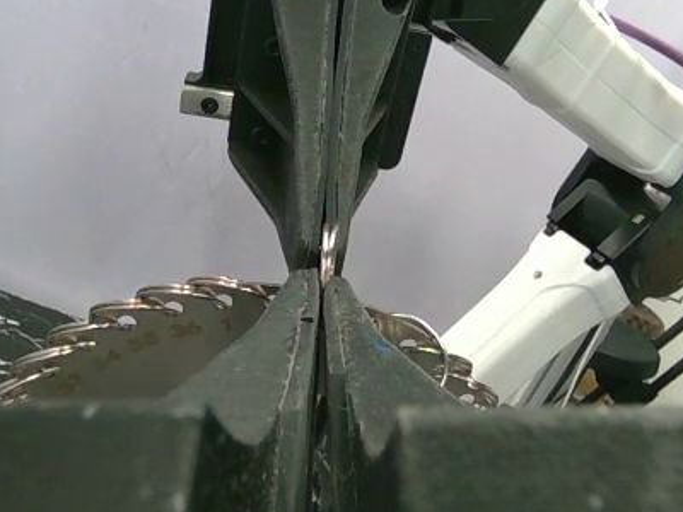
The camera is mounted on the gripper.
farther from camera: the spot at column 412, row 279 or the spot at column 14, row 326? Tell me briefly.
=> Looks like the spot at column 412, row 279.
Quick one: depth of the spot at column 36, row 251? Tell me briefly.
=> 70.5cm from the camera.
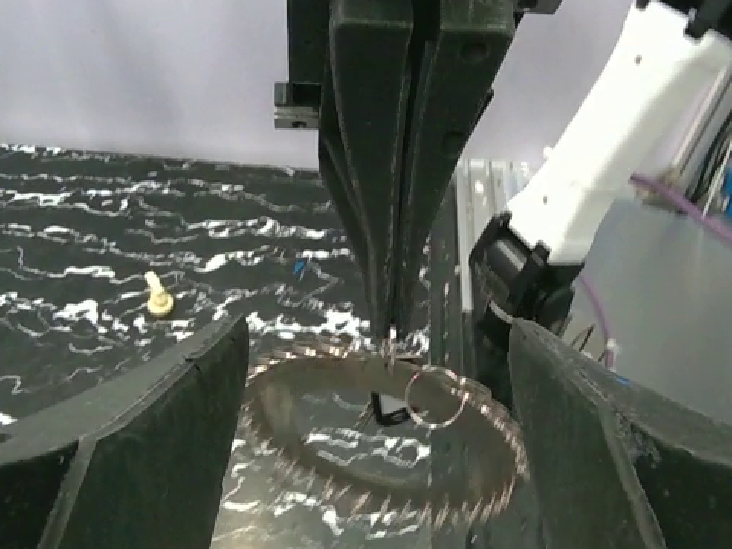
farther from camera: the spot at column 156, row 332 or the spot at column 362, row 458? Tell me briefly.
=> Looks like the spot at column 156, row 332.
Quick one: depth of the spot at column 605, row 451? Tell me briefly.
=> 8.3cm from the camera.
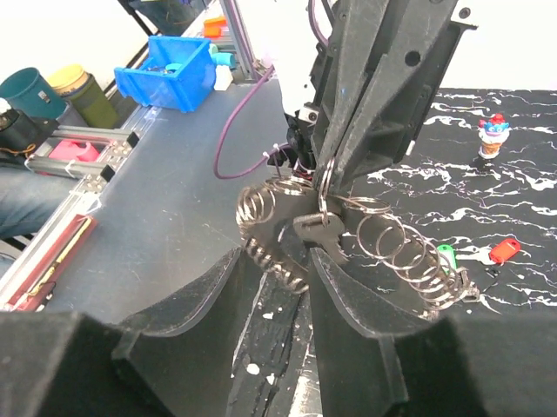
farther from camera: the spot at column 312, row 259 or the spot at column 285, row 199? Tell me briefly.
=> Looks like the spot at column 285, row 199.
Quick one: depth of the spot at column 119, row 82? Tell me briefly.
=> 88.0cm from the camera.
